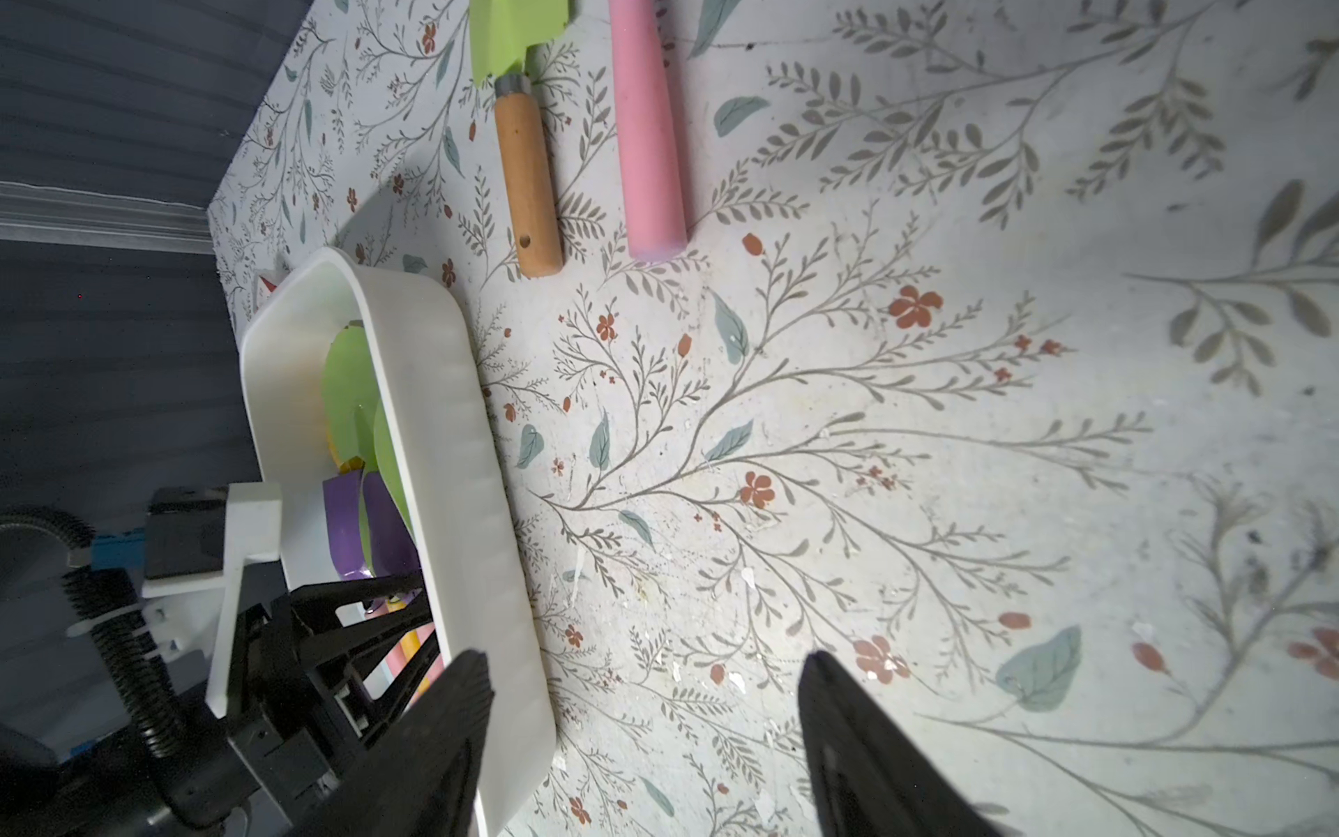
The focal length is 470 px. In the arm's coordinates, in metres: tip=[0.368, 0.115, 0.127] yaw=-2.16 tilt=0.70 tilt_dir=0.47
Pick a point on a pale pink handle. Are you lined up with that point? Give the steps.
Pale pink handle: pixel (648, 155)
Spot straight below the gripper: (823, 511)
Gap right in the picture ≈ -0.069 m
Gap up in the picture ≈ 0.132 m
Picture right, in the arm's axes = (cos(yaw), sin(yaw)) = (cos(-2.16), sin(-2.16)) = (-0.556, -0.831)
Picture up, in the arm's axes = (-sin(yaw), cos(yaw)) = (0.831, -0.556)
Move = gap right · picture right + gap up · picture up = -0.069 · (-0.556, -0.831) + 0.132 · (0.831, -0.556) = (0.148, -0.016) m
Target = tip + move = (0.368, 0.115) + (0.148, -0.016) = (0.516, 0.099) m
Distance to move = √(0.148² + (-0.016)²) = 0.149 m
Lined up (within 0.02 m)? 0.149 ≥ 0.02, so no
